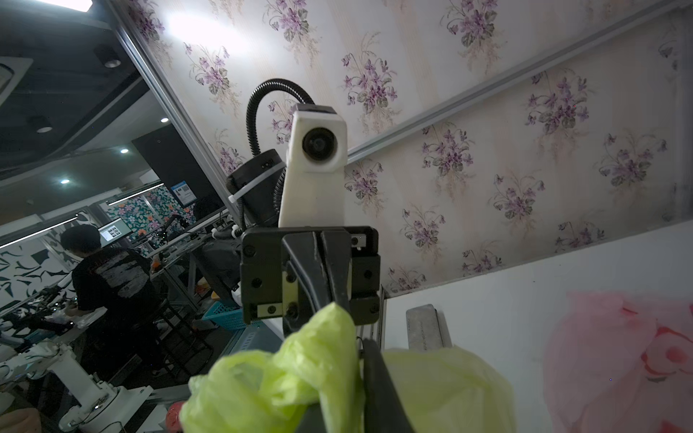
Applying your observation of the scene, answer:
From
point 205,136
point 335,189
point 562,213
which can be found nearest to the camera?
point 335,189

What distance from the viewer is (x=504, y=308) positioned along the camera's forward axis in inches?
19.54

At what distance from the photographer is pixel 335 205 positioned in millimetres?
178

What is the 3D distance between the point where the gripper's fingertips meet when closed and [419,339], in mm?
455

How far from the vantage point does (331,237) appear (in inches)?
5.97

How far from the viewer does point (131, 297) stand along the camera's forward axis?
6.773ft

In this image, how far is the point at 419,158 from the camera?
0.59m

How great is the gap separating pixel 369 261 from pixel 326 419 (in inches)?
4.63

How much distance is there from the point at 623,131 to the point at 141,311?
9.934ft

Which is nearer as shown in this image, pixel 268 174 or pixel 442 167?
pixel 268 174

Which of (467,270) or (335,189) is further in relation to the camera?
(467,270)

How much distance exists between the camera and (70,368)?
2.223 feet

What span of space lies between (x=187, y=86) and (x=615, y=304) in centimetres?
98.3

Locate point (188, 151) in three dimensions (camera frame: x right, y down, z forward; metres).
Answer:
(-0.512, -0.189, 0.774)

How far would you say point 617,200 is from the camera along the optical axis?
0.55 meters

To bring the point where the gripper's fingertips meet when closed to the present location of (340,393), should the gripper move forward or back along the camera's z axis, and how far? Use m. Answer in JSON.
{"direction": "back", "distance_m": 0.030}

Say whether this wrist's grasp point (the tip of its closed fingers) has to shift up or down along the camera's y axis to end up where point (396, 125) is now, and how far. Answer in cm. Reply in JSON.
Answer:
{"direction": "up", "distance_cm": 23.9}

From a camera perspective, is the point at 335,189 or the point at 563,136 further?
the point at 563,136

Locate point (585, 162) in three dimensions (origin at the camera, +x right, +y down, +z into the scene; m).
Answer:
(0.521, -0.108, 0.534)

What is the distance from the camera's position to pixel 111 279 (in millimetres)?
1990

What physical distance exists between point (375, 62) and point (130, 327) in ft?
9.08

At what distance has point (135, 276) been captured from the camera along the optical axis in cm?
210.2

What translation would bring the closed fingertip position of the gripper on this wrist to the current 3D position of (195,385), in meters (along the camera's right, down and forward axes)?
(-0.048, -0.001, -0.020)

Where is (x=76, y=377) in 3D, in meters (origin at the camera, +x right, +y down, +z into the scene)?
(-0.768, 0.427, 0.683)

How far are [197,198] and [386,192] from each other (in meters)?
0.66

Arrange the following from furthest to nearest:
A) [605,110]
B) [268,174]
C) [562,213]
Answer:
[562,213], [605,110], [268,174]

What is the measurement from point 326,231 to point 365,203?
1.697 feet
